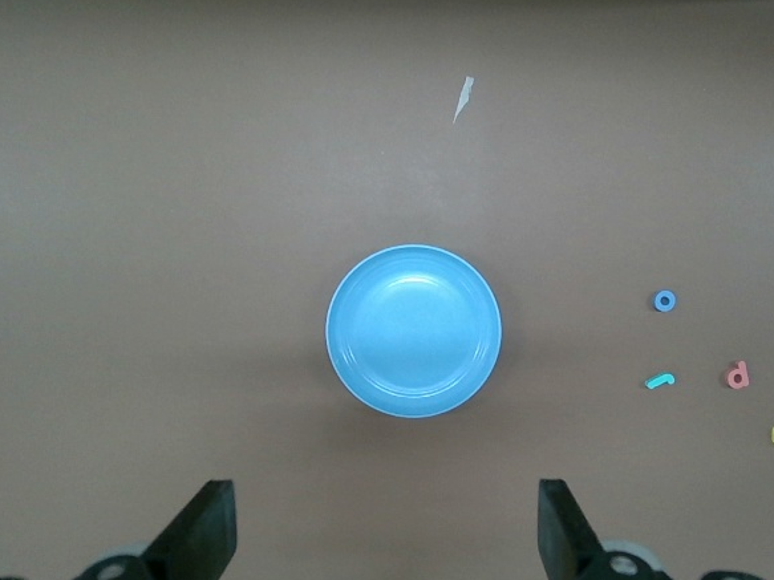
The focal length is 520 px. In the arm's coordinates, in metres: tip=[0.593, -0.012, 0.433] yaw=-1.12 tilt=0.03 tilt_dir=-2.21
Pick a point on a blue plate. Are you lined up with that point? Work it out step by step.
Blue plate: at (412, 324)
Where the gripper would land: (406, 306)
Gap right in the image ≈ 0.006 m
Gap up in the image ≈ -0.022 m
Image right, in the arm's axes = (cos(yaw), sin(yaw)) = (cos(-1.12), sin(-1.12)) = (0.436, -0.900)
Image up, in the arm's axes = (-sin(yaw), cos(yaw)) = (0.900, 0.436)
Move = gap right · image right + gap up · image up = 0.006 · (0.436, -0.900) + (-0.022) · (0.900, 0.436) = (-0.017, -0.015) m
Target = tip + move = (0.593, -0.012) + (-0.017, -0.015) = (0.576, -0.027) m
Distance to move = √((-0.017)² + (-0.015)²) = 0.023 m
Lined up (within 0.02 m)? 0.023 ≥ 0.02, so no
